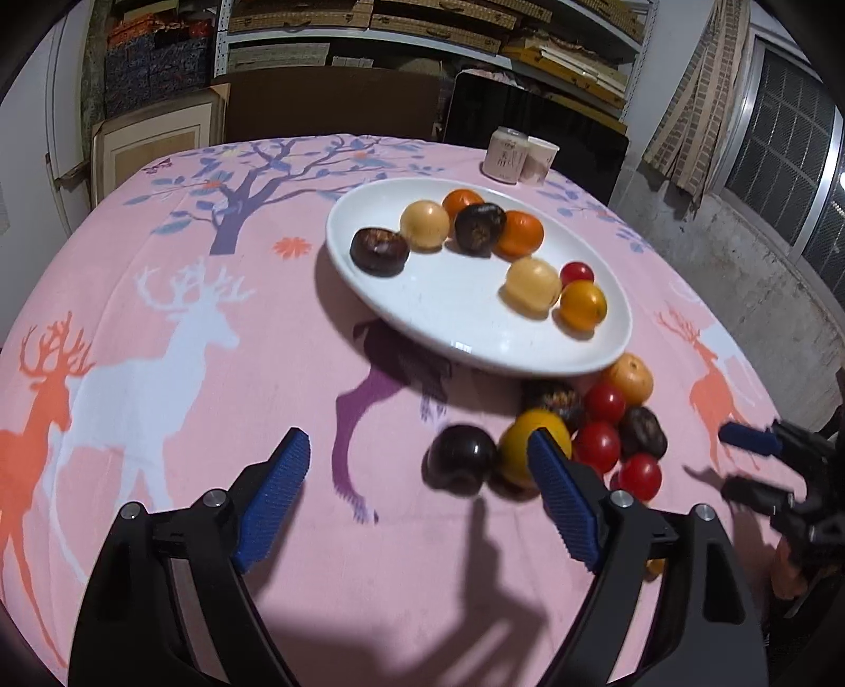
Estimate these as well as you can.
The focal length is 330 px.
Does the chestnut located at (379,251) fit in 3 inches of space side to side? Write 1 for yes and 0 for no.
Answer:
1
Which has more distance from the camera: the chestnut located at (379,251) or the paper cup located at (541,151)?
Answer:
The paper cup.
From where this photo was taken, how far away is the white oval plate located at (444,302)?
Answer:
8.8 inches.
